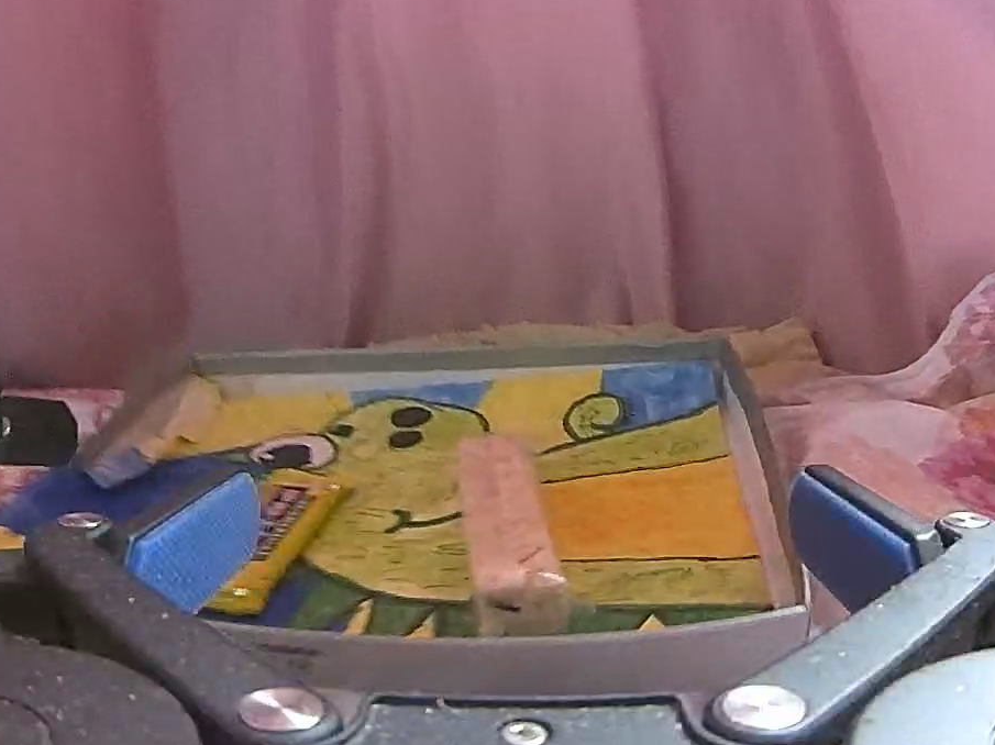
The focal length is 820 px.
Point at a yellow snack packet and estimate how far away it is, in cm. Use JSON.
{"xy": [287, 532], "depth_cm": 35.3}
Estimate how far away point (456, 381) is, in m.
0.496
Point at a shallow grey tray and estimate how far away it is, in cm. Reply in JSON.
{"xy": [754, 431], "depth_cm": 38.2}
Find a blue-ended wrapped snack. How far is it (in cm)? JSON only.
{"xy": [136, 449], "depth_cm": 42.9}
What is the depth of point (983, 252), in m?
0.390
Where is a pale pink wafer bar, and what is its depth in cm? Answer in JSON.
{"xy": [510, 524], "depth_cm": 32.0}
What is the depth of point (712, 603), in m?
0.297
